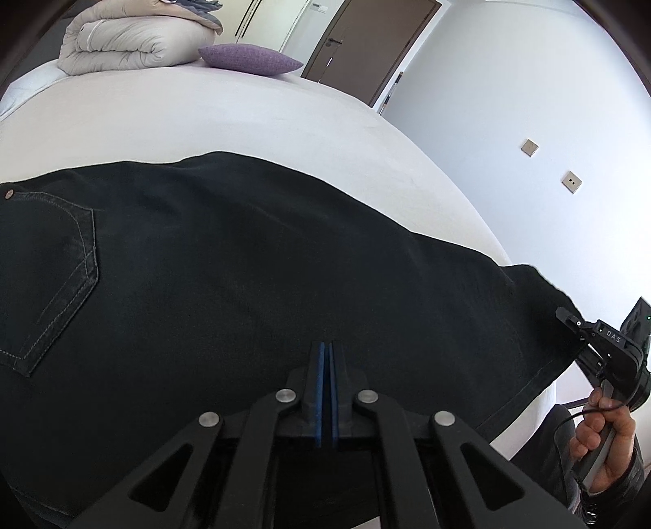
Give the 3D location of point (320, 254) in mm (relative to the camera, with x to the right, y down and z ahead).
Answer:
(-4, -18, 168)

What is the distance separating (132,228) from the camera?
0.390ft

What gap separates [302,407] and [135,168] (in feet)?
0.71

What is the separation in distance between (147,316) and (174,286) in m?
0.02

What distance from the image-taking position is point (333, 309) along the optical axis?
145mm

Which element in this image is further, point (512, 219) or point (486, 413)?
point (512, 219)

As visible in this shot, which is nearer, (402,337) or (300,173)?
(402,337)

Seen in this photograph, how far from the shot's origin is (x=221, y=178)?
172 millimetres

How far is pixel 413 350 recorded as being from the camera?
0.488 feet

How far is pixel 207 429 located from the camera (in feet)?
0.19

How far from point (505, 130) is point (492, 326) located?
1.55m

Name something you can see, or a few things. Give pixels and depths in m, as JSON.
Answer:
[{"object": "pants", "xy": [243, 265], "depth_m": 0.139}]

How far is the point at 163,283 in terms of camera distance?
0.11 meters

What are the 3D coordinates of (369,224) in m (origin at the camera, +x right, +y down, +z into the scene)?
(0.037, -0.048, 0.208)

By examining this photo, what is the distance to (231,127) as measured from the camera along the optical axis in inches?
10.52

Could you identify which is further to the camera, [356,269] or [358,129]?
[358,129]

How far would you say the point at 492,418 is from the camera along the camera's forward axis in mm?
133

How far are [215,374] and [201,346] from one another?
0.01m
